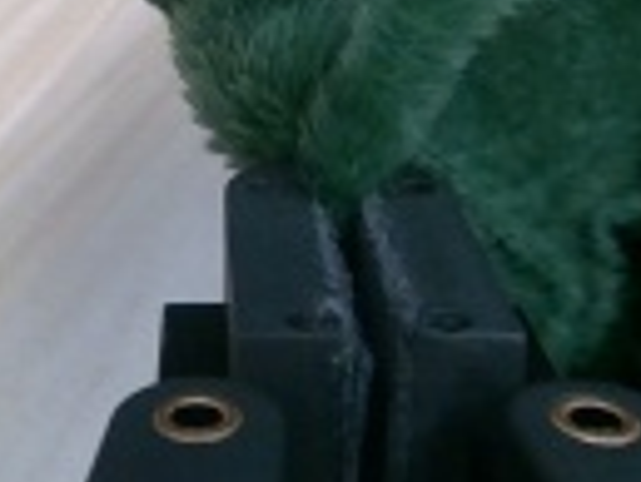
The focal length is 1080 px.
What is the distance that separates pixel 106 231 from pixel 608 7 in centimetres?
12.9

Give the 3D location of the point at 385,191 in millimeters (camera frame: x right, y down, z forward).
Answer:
(6, -5, 99)

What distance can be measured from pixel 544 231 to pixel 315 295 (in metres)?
0.09

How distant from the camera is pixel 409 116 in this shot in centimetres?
9.7

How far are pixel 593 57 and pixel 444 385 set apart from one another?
9.8 cm

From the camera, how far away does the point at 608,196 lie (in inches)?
6.65

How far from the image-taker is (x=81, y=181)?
0.25 metres

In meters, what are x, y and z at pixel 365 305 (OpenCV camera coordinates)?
(0.004, 0.005, 0.090)

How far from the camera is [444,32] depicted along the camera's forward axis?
0.312 ft

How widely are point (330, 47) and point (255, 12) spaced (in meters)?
0.01

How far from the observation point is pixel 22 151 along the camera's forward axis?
258 millimetres

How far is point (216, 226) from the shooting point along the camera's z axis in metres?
0.25

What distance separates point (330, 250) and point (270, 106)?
0.070 ft

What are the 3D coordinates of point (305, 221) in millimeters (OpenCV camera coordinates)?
(-1, -2, 93)

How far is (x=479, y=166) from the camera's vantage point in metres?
0.15

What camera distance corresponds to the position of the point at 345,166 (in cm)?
9.8

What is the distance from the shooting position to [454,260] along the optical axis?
0.09m
